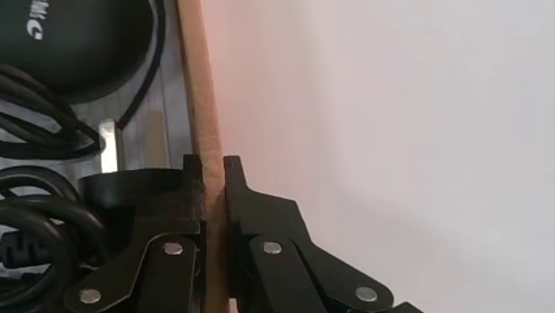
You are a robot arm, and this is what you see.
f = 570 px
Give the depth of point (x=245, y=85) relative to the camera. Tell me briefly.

Point (x=245, y=85) sits 21.5 cm from the camera.

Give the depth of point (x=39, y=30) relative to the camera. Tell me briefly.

Point (x=39, y=30) sits 17.4 cm from the camera.

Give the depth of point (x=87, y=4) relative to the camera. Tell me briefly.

Point (x=87, y=4) sits 17.9 cm from the camera.

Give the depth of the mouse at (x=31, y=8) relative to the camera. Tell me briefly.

The mouse at (x=31, y=8) sits 17.4 cm from the camera.

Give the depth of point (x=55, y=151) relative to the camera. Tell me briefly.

Point (x=55, y=151) sits 18.3 cm from the camera.

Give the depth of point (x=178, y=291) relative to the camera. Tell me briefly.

Point (x=178, y=291) sits 9.9 cm from the camera.

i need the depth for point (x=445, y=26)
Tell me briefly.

The depth of point (x=445, y=26) is 21.2 cm.

